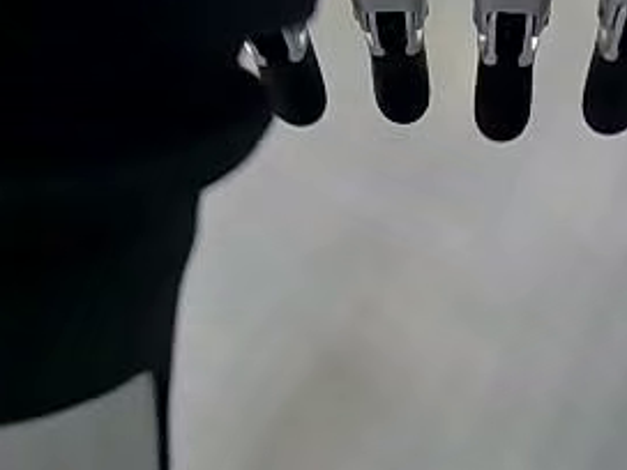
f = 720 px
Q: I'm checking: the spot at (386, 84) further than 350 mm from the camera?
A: no
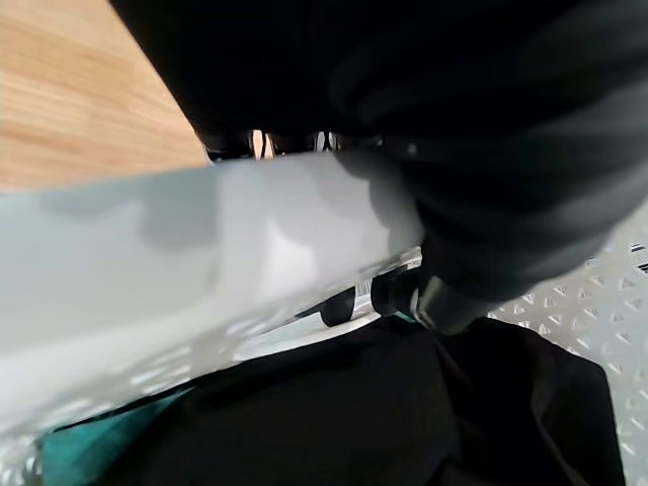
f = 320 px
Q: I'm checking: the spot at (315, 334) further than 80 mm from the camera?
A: yes
